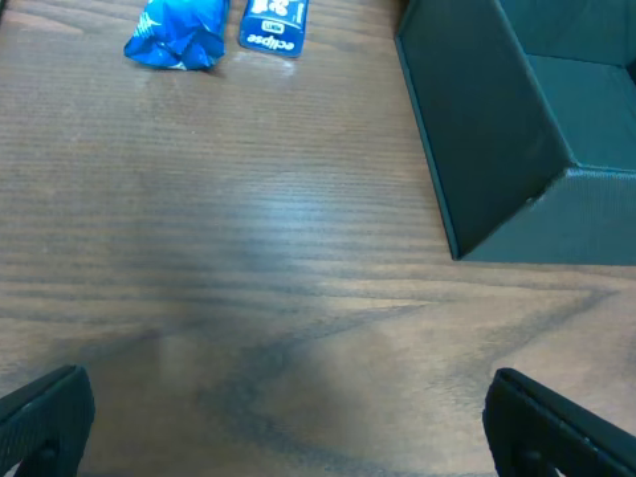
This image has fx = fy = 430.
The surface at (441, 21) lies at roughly 25.3 centimetres from the camera.
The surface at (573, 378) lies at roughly 21.5 centimetres from the camera.
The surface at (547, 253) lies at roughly 22.8 centimetres from the camera.
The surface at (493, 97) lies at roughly 20.7 centimetres from the camera.
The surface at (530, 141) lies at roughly 18.4 centimetres from the camera.
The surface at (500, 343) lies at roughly 21.4 centimetres from the camera.
